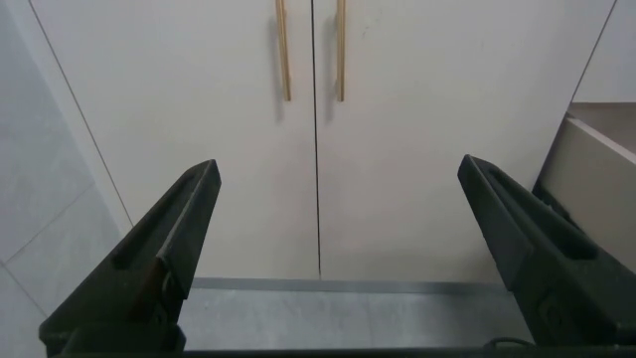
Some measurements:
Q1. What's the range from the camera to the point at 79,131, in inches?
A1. 21.7 in

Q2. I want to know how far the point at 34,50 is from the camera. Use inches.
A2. 18.8 in

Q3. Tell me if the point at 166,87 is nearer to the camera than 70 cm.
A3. yes

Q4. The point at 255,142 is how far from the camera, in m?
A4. 0.551 m

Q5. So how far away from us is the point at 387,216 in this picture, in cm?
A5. 63.5 cm

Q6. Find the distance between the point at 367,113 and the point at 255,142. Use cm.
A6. 19.2 cm

